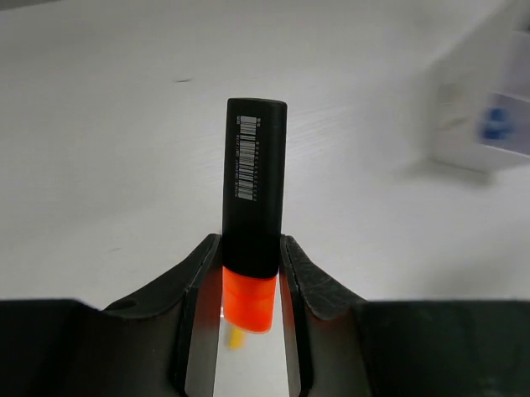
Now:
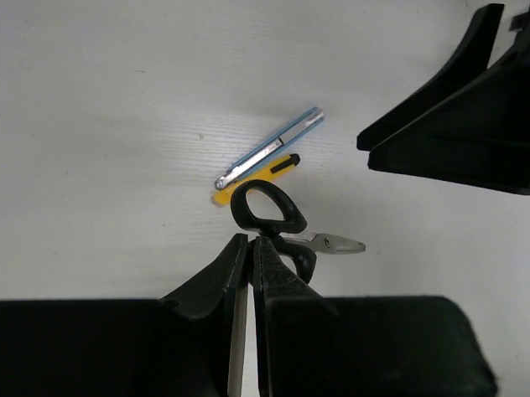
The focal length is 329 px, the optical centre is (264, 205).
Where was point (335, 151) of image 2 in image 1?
[330, 246]
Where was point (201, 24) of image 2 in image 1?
[161, 178]
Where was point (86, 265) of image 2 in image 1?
out of view
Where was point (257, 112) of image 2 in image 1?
hidden
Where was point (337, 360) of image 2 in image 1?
on the gripper
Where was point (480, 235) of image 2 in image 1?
[517, 269]
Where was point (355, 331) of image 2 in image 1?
on the gripper
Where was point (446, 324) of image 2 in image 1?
on the gripper
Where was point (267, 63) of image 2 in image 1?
hidden
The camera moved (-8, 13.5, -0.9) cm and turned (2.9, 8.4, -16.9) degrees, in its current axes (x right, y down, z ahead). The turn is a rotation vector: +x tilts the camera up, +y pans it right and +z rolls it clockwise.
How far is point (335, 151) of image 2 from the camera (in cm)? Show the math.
Match in image 1: (330, 246)
Lens distortion: small
Without the rotation = (330, 246) rotated by (-2.9, -8.4, 16.9) degrees = (265, 272)
Parallax in y = 272 - 151 = 121 px
Pixels from centre = 272 - 205 = 67 px
Depth = (focal length * move down - pixels from centre * move ahead) / parallax = (329 * 13.5 - 67 * (-0.9)) / 121 = (4441.5 - (-60.3)) / 121 = 4501.8 / 121 = 37.2 cm
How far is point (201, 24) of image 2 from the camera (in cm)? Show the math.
Match in image 1: (161, 178)
Lens distortion: small
Without the rotation = (161, 178) rotated by (-2.9, -8.4, 16.9) degrees = (117, 156)
Parallax in y = 156 - 24 = 132 px
Pixels from centre = 156 - 205 = -49 px
Depth = (focal length * move down - pixels from centre * move ahead) / parallax = (329 * 13.5 - (-49) * (-0.9)) / 132 = (4441.5 - 44.1) / 132 = 4397.4 / 132 = 33.3 cm
